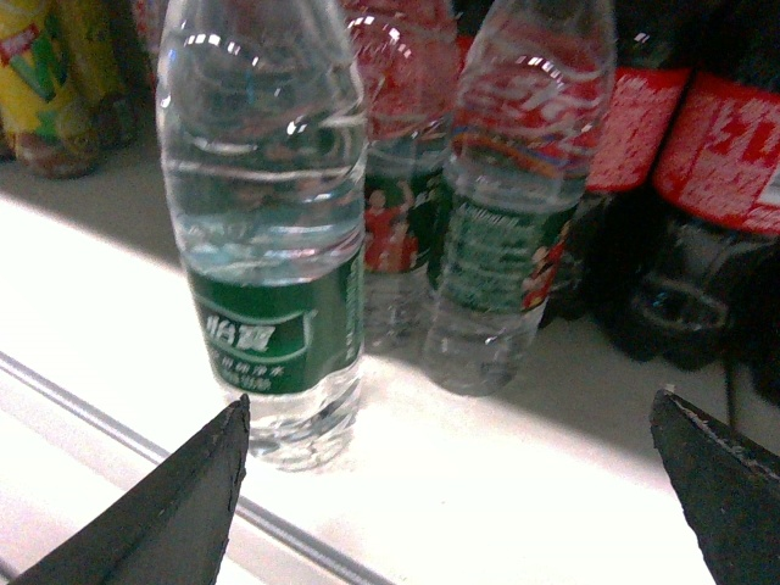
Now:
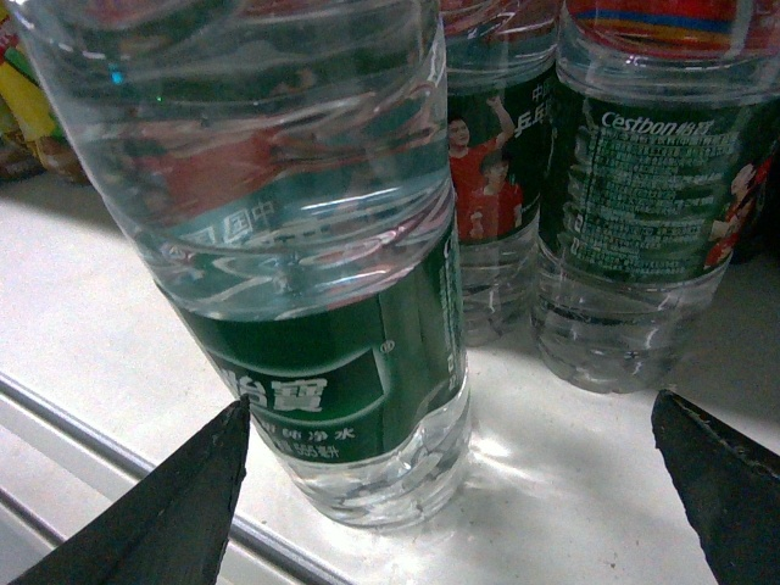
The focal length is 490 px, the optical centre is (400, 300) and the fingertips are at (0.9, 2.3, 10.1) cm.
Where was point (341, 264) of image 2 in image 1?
[291, 261]
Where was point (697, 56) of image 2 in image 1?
[514, 179]
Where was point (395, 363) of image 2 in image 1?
[315, 326]
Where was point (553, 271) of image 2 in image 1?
[433, 300]
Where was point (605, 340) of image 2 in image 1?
[463, 353]
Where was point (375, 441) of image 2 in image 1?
[295, 379]
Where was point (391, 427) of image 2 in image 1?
[307, 370]
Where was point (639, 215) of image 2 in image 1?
[481, 268]
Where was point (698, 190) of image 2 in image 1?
[513, 258]
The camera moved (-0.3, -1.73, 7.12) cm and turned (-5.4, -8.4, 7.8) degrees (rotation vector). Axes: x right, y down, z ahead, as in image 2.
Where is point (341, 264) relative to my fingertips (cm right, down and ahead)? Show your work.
In image 1: (291, 261)
Lens distortion: small
Corrected for the turn = (291, 261) rotated by (5.4, 8.4, -7.8) degrees = (356, 226)
Parallax in y = 226 - 264 = -38 px
Pixels from centre = 226 - 300 = -74 px
Depth = (focal length × move down - pixels from centre × move ahead) / parallax = (490 × (-1.73) - (-74) × 7.12) / (-38) = (-847.7 - (-526.88)) / (-38) = -320.82 / (-38) = 8.4 cm
Right of the camera = (x - centre x) × depth / focal length = (341 - 400) × 8.4 / 490 = -1.0 cm
Down from the camera = (y - centre y) × depth / focal length = (264 - 300) × 8.4 / 490 = -0.6 cm
Offset = (right, down, depth) - fingertips = (-1.0, -0.6, 8.4) - (0.9, 2.3, 10.1) = (-1.9, -2.9, -1.7) cm
Is that point where the fingertips would close? no
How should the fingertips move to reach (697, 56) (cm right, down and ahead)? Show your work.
In image 1: (514, 179)
Lens distortion: small
Corrected for the turn = (514, 179) rotated by (5.4, 8.4, -7.8) degrees = (575, 101)
Parallax in x = 575 - 697 = -122 px
Pixels from centre = 575 - 400 = 175 px
Depth = (focal length × move right - pixels from centre × move ahead) / parallax = (490 × (-0.3) - 175 × 7.12) / (-122) = (-147 - 1246) / (-122) = -1393 / (-122) = 11.4 cm
Right of the camera = (x - centre x) × depth / focal length = (697 - 400) × 11.4 / 490 = 6.9 cm
Down from the camera = (y - centre y) × depth / focal length = (56 - 300) × 11.4 / 490 = -5.7 cm
Offset = (right, down, depth) - fingertips = (6.9, -5.7, 11.4) - (0.9, 2.3, 10.1) = (6.0, -8.0, 1.3) cm
Is that point where the fingertips would close? no
